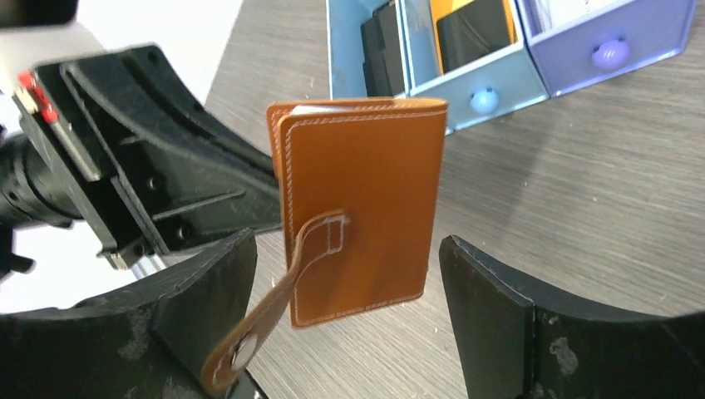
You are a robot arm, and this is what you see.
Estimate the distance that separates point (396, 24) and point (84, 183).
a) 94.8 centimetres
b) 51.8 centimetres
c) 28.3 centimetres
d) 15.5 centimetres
c)

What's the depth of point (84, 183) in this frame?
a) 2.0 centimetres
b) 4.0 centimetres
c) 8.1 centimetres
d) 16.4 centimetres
d)

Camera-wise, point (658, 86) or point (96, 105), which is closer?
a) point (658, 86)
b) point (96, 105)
b)

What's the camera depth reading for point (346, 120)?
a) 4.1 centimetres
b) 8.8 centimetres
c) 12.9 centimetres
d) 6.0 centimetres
c)

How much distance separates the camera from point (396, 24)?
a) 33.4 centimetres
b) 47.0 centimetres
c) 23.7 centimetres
a)

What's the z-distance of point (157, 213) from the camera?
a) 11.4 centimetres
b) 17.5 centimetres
b)

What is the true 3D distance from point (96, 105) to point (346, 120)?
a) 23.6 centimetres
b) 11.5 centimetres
b)

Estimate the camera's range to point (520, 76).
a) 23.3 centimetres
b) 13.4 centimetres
a)

